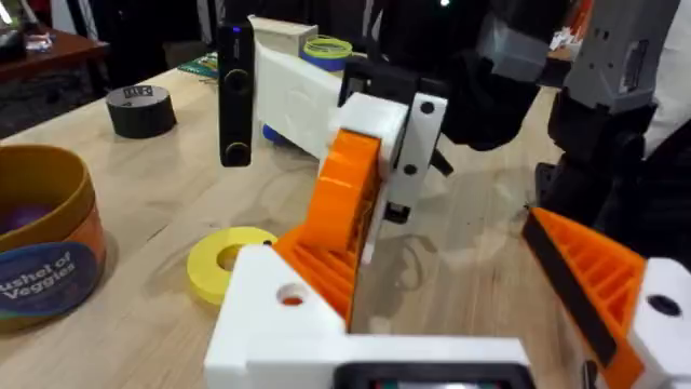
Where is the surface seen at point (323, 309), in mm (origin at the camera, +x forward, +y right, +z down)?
(129, -6, 36)

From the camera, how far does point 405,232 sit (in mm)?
440

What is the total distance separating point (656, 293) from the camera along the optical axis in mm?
144

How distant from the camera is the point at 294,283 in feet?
0.47

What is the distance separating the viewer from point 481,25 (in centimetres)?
30.3

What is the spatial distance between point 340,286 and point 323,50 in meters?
0.82

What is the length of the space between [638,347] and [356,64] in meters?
0.19

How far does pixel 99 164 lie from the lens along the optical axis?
1.682 feet

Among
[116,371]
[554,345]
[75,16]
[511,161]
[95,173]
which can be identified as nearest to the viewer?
[116,371]

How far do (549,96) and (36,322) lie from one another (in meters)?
0.90

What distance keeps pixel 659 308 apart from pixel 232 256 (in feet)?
1.09

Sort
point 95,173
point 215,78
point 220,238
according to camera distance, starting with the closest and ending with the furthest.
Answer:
point 220,238, point 95,173, point 215,78

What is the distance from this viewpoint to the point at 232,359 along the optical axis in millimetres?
127

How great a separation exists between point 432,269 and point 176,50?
8.471ft

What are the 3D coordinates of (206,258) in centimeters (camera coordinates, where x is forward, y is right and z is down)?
(36.8, -12.7, 5.6)

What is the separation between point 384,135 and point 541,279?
30.0cm

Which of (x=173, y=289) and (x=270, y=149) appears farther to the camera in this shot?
(x=270, y=149)

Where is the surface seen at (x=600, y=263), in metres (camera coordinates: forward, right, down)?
(0.166, 0.109, 0.027)

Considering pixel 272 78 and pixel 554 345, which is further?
pixel 554 345

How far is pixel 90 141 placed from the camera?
56.0cm

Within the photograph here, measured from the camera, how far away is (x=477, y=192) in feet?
1.68

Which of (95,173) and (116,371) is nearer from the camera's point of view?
(116,371)

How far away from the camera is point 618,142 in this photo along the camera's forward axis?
36.6cm
